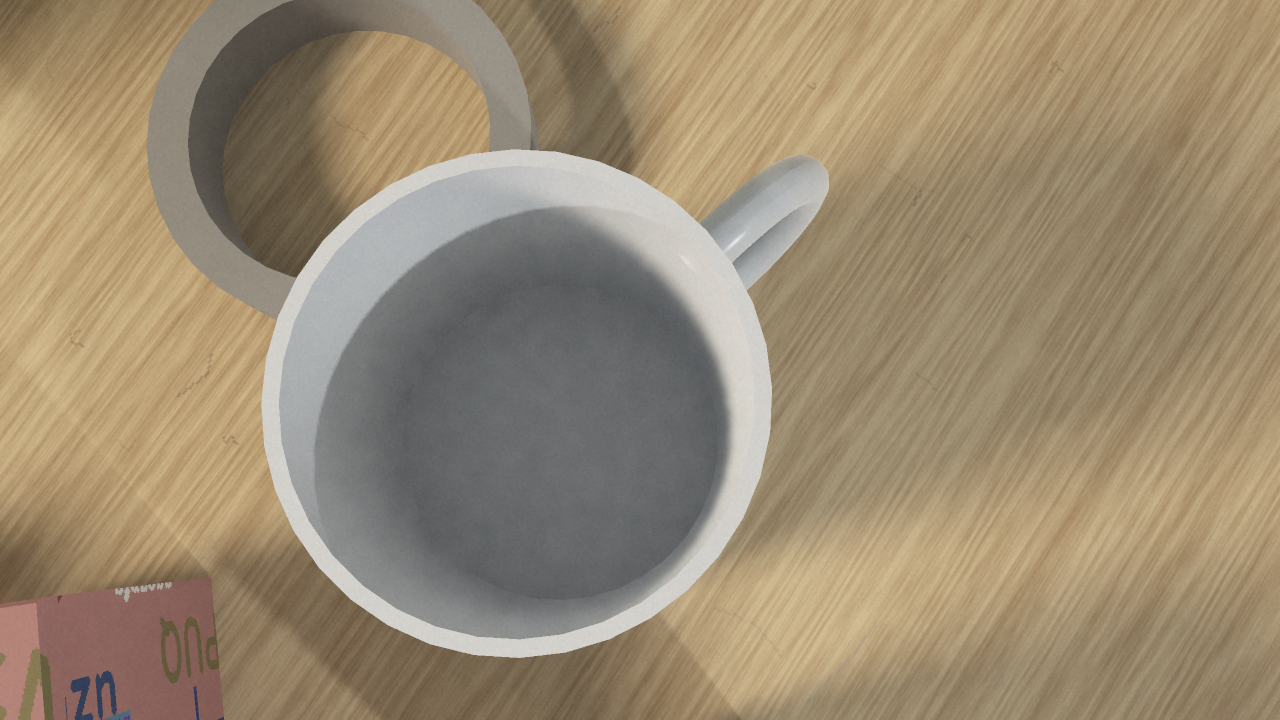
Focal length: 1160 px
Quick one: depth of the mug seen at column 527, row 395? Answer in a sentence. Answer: The picture puts the mug seen at column 527, row 395 at a depth of 30.2 centimetres.
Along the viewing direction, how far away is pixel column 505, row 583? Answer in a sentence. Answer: The distance from the camera to pixel column 505, row 583 is 29.5 centimetres.
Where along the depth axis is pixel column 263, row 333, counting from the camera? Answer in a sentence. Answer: The depth of pixel column 263, row 333 is 30.8 centimetres.
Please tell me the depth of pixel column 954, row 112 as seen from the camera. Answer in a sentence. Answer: By my estimate, pixel column 954, row 112 is 31.6 centimetres from the camera.
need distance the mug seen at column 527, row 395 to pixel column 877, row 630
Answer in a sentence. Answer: The straight-line distance between the mug seen at column 527, row 395 and pixel column 877, row 630 is 10.8 centimetres.
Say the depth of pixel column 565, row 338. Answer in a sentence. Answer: The distance from the camera to pixel column 565, row 338 is 30.4 centimetres.
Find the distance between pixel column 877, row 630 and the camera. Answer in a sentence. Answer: The depth of pixel column 877, row 630 is 29.7 centimetres.
